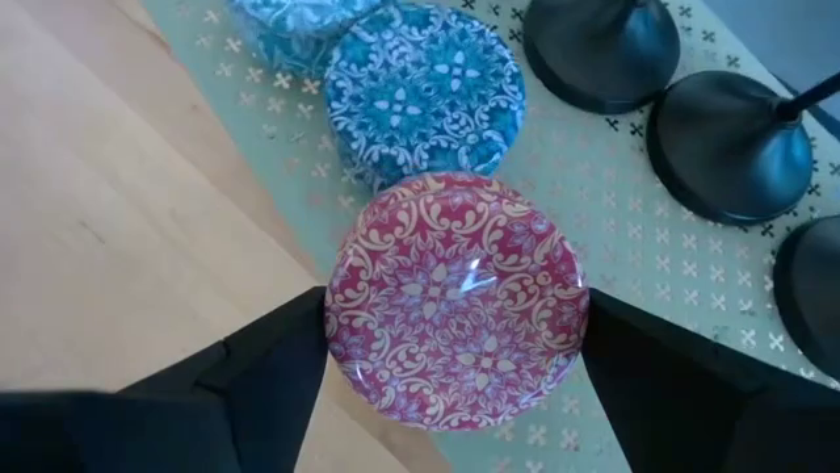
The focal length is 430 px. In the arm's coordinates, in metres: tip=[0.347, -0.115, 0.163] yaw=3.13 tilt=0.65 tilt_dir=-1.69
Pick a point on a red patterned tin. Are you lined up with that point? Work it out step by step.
Red patterned tin: pixel (456, 301)
Going straight down, the gripper lands at: (459, 305)
Error right in the picture ≈ -0.003 m
Error up in the picture ≈ -0.001 m
Picture right, in the arm's axes = (cos(yaw), sin(yaw)) = (cos(3.13), sin(3.13)) = (-1.000, 0.012)
Picture up, in the arm's axes = (-sin(yaw), cos(yaw)) = (-0.012, -1.000)
Move = error right × picture right + error up × picture up = -0.003 × (-1.000, 0.012) + (-0.001) × (-0.012, -1.000) = (0.003, 0.001) m
New position = tip + move = (0.347, -0.115) + (0.003, 0.001) = (0.350, -0.114) m
Length of the move = √(0.003² + 0.001²) = 0.003 m
Lined up (within 0.02 m)? 0.003 < 0.02, so yes
